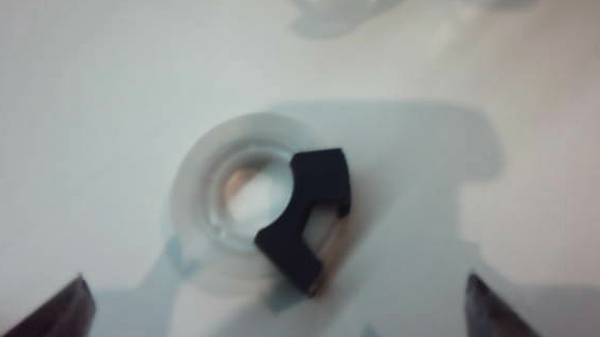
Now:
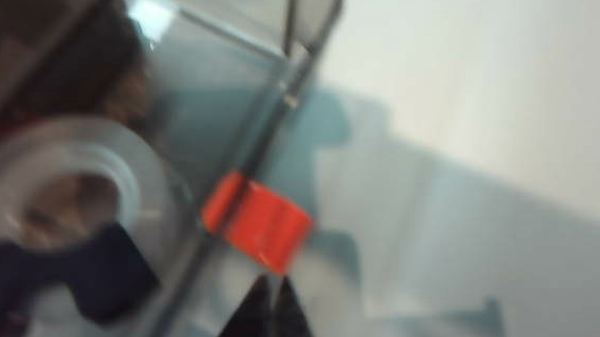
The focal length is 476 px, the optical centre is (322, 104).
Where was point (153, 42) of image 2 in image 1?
out of view
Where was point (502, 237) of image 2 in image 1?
out of view
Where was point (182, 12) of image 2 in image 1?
out of view
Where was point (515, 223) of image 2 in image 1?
out of view
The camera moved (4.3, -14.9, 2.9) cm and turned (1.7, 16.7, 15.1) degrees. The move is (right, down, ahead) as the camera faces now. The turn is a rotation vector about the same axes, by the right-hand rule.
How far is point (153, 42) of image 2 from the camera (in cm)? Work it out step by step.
Same point in image 1: out of view, so can't triangulate
Estimated depth ≈ 22.1 cm
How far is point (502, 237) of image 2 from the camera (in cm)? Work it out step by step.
Same point in image 1: out of view, so can't triangulate
Estimated depth ≈ 20.4 cm
